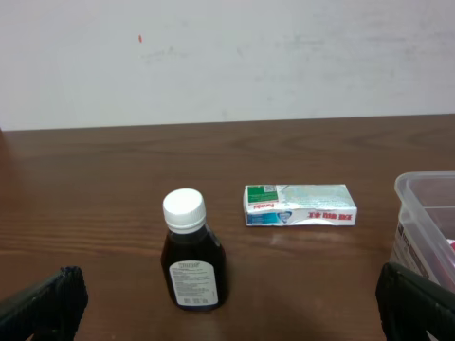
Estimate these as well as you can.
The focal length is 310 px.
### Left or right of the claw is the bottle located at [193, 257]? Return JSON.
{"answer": "left"}

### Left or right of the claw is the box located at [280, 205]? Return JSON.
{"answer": "right"}

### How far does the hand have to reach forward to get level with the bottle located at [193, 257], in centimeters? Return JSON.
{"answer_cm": 10.9}

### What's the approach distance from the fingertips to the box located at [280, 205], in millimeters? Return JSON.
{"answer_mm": 214}

